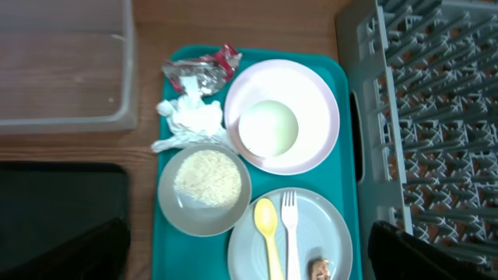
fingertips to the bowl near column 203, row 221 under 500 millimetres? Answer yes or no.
Yes
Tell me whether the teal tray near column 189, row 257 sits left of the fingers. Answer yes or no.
Yes
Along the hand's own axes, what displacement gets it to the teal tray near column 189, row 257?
85 millimetres left, 233 millimetres down, 176 millimetres forward
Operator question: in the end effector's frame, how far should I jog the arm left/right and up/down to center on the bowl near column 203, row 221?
64 millimetres left, 185 millimetres down
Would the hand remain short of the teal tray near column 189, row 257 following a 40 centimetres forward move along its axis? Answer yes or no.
No
